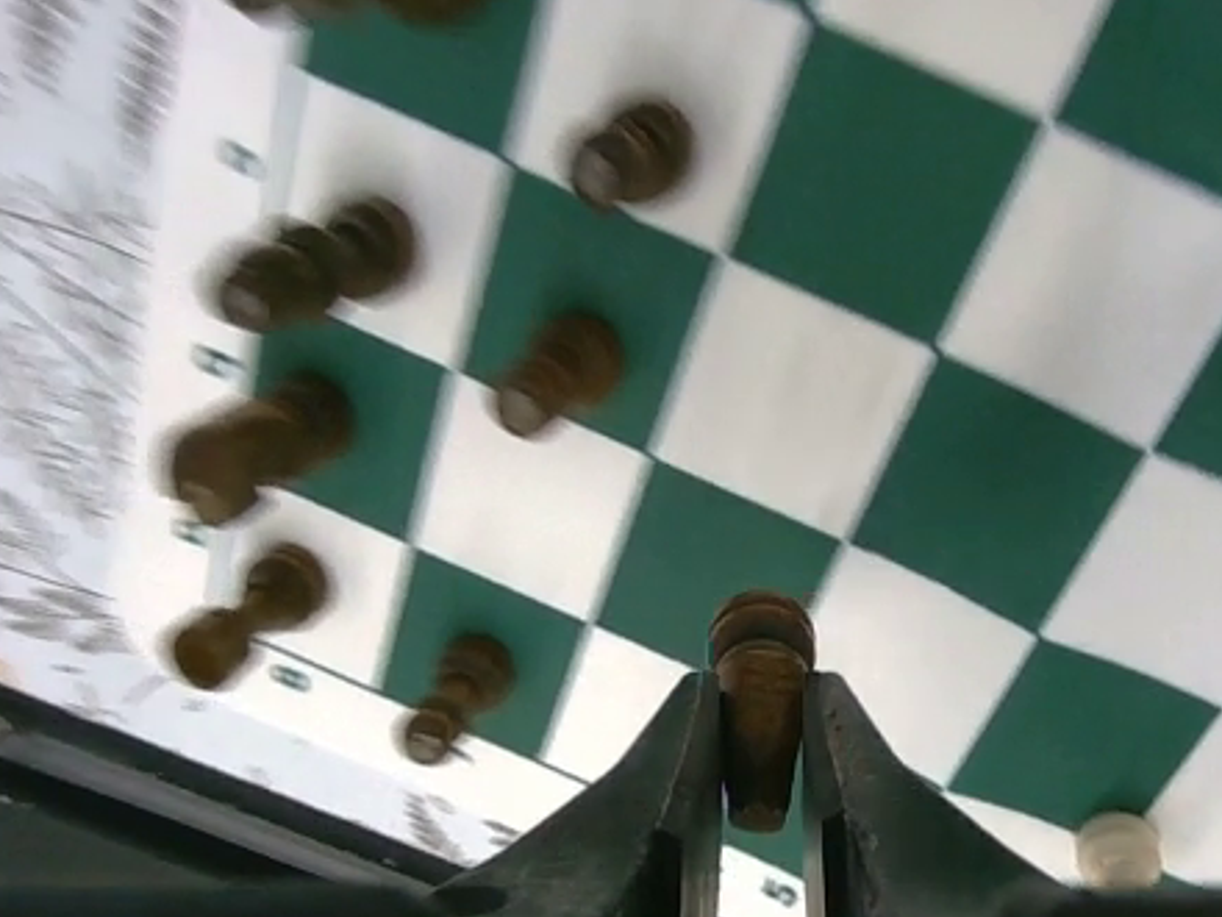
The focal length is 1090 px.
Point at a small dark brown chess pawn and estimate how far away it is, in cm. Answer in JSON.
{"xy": [287, 593], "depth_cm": 20.5}
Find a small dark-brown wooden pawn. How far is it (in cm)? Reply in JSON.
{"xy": [570, 365], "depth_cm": 16.9}
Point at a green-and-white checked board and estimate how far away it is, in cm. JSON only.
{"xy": [1040, 143], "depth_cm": 15.7}
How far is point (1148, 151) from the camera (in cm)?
15.5
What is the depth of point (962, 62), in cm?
15.4
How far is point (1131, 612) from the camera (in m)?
0.19
